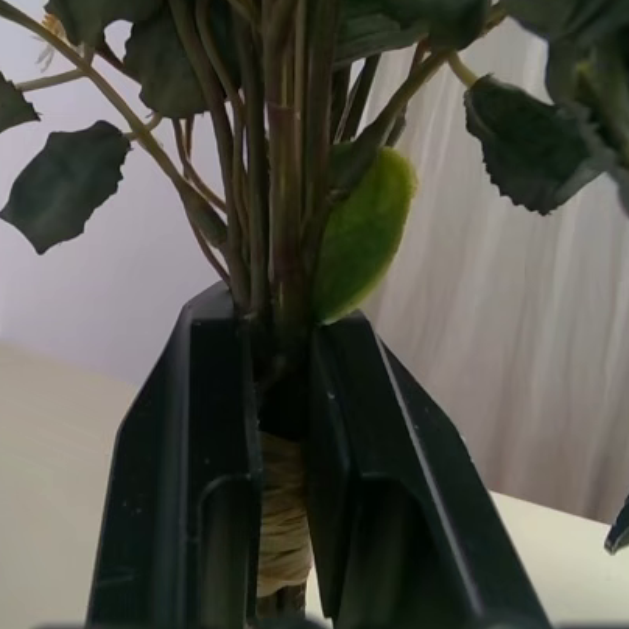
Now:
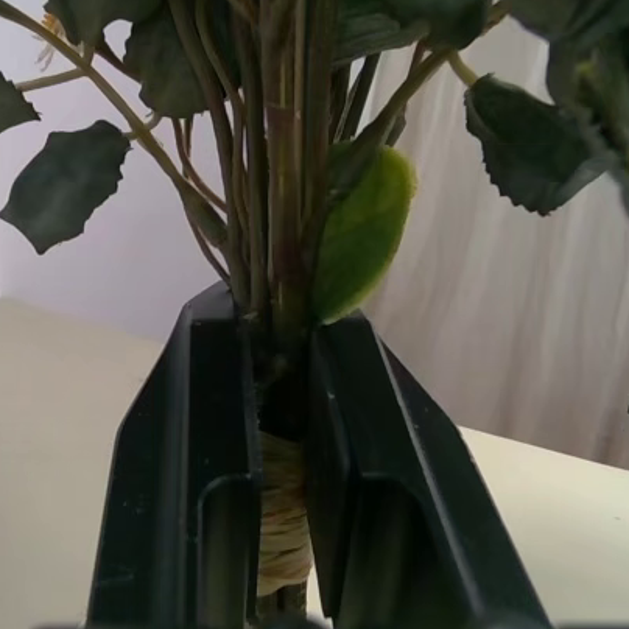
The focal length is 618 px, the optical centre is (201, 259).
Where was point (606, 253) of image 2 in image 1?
[595, 300]
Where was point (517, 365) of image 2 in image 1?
[508, 410]
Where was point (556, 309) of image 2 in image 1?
[546, 355]
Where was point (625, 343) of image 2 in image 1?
[614, 390]
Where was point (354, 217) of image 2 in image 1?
on the gripper
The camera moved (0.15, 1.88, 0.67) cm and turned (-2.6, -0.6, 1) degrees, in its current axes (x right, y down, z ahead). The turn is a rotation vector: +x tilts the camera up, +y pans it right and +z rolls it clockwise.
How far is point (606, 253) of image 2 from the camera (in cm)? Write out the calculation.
Match in image 1: (595, 300)
Lens distortion: too large to triangulate
Depth ≈ 87.4 cm
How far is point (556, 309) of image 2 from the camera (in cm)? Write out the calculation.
Match in image 1: (546, 355)
Lens distortion: small
Corrected for the turn = (546, 355) rotated by (2.6, 0.6, -1) degrees = (554, 321)
Disparity in y = 321 − 309 = 12 px
Pixels from centre = 321 − 259 = 62 px
Depth = (focal length × move down − pixels from centre × move ahead) ÷ disparity = (618 × 1.88 − 62 × 0.67) ÷ 12 = (1161.84 − 41.54) ÷ 12 = 1120.3 ÷ 12 = 93.4 cm
